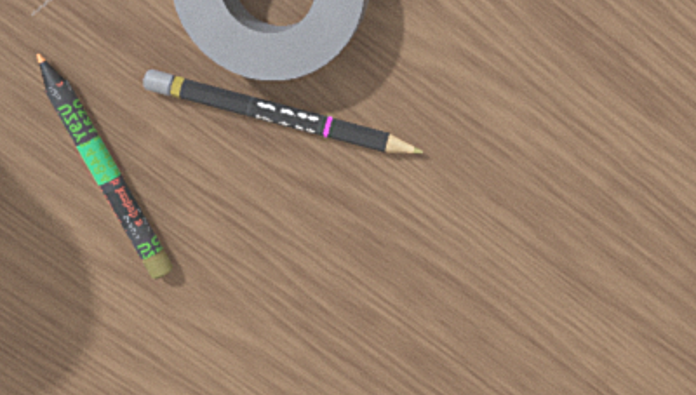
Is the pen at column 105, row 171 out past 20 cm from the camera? yes
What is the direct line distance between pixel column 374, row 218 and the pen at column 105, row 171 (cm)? 9.9
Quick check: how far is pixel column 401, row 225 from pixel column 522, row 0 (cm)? 9.4
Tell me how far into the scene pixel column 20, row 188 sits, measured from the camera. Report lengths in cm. 36.1
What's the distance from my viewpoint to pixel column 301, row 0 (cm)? 32.5
